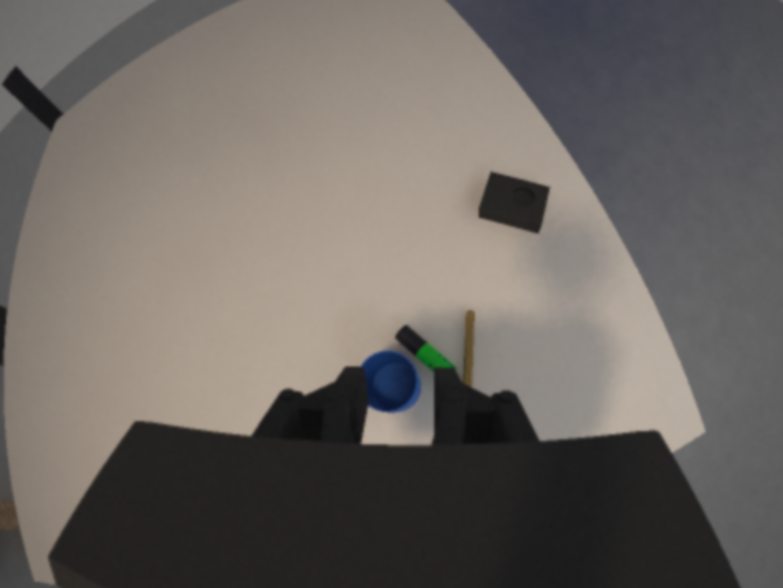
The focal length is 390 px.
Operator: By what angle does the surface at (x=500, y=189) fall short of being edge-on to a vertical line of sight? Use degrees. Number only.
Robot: 90
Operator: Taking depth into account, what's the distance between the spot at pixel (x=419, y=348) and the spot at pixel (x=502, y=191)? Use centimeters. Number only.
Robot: 19
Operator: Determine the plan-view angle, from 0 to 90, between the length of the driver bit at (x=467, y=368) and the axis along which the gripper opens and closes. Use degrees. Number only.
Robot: 86
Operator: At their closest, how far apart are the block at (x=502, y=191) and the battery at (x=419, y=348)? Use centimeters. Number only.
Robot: 14
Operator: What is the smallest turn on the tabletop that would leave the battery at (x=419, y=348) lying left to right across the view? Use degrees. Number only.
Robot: 44
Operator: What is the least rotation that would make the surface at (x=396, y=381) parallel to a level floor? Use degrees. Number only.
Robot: 0
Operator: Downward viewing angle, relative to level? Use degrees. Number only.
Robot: 68
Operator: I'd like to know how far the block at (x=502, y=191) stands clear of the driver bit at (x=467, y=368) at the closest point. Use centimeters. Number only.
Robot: 11
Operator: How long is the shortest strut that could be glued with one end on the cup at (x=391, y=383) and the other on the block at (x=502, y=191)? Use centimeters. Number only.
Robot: 17
